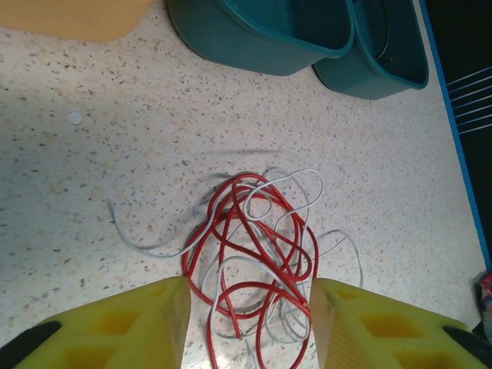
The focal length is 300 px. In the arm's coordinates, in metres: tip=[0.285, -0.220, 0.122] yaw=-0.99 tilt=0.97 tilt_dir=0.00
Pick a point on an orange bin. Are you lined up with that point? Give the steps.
Orange bin: pixel (79, 19)
Going straight down, the gripper lands at: (134, 283)
Gap right in the image ≈ -0.056 m
Gap up in the image ≈ 0.134 m
Image right, in the arm's axes = (cos(yaw), sin(yaw)) = (cos(-0.99), sin(-0.99)) = (0.549, -0.836)
Image up, in the arm's axes = (-sin(yaw), cos(yaw)) = (0.836, 0.549)
Move = gap right × image right + gap up × image up = -0.056 × (0.549, -0.836) + 0.134 × (0.836, 0.549) = (0.081, 0.120) m
Goal = tip + move = (0.285, -0.220) + (0.081, 0.120) = (0.366, -0.100) m
Length of the move = √(0.081² + 0.120²) = 0.145 m
Lined up (within 0.02 m)? 0.145 ≥ 0.02, so no
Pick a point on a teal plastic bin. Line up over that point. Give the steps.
Teal plastic bin: pixel (277, 38)
Going straight down, the gripper lands at: (134, 283)
Gap right in the image ≈ 0.055 m
Gap up in the image ≈ 0.158 m
Image right, in the arm's axes = (cos(yaw), sin(yaw)) = (cos(-0.99), sin(-0.99)) = (0.549, -0.836)
Image up, in the arm's axes = (-sin(yaw), cos(yaw)) = (0.836, 0.549)
Move = gap right × image right + gap up × image up = 0.055 × (0.549, -0.836) + 0.158 × (0.836, 0.549) = (0.162, 0.041) m
Goal = tip + move = (0.285, -0.220) + (0.162, 0.041) = (0.447, -0.179) m
Length of the move = √(0.162² + 0.041²) = 0.167 m
Lined up to begin with (within 0.02 m)? 0.167 ≥ 0.02, so no
